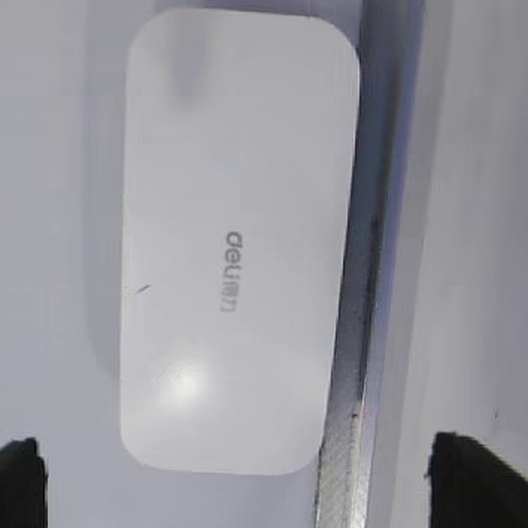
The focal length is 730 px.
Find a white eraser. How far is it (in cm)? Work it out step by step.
Pixel: (243, 97)
Edge pixels: (123, 235), (344, 249)
Span in the image = √((344 − 123)² + (249 − 235)²) = 221 px
Real span ≈ 6.3 cm
Distance = focal length × real span ÷ span in the image = 730 × 6.3 ÷ 221 = 20.8 cm
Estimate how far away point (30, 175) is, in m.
0.232
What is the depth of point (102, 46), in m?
0.222
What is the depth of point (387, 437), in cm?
25.9
